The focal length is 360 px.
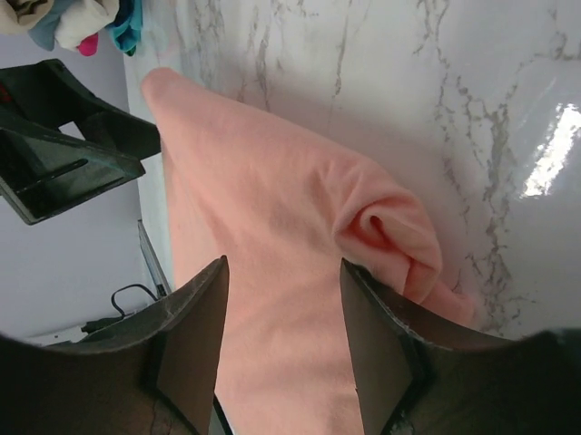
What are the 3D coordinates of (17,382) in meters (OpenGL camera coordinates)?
(-0.030, -0.018, -0.039)

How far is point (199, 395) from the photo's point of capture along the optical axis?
0.327 feet

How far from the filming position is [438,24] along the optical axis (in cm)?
10.9

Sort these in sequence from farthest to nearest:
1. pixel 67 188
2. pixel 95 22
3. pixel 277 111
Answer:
1. pixel 95 22
2. pixel 67 188
3. pixel 277 111

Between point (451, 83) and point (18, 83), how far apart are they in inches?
12.00

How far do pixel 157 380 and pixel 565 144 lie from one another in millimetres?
108

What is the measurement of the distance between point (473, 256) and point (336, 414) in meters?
0.10

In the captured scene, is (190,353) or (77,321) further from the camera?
(77,321)

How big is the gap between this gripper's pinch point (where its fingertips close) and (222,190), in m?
0.06

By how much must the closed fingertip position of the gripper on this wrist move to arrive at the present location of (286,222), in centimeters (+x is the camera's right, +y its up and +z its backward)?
(0.1, 1.9, -1.4)

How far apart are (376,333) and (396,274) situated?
34 mm

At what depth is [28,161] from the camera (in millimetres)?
233

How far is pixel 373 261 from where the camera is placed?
0.12 meters

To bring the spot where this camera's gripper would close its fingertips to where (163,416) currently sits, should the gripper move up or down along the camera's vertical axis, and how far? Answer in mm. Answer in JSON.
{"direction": "down", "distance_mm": 20}

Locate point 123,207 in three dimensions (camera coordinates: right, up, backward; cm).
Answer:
(-37.9, 2.6, -80.8)

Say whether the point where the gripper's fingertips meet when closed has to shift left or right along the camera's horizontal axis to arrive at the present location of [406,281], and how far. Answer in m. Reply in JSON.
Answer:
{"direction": "right", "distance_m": 0.042}

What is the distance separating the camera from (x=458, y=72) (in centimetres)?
10.7

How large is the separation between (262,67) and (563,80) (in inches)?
6.15

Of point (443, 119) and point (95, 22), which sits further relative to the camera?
point (95, 22)

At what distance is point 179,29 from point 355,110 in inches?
9.90

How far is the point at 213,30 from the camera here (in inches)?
10.11

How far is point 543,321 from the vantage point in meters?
0.10

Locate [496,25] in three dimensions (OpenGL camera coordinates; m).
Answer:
(0.056, 0.052, -0.095)

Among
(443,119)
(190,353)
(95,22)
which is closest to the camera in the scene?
(190,353)

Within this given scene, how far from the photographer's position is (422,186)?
12.6 cm

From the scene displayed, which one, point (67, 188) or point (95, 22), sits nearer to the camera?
point (67, 188)

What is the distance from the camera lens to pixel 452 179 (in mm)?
115
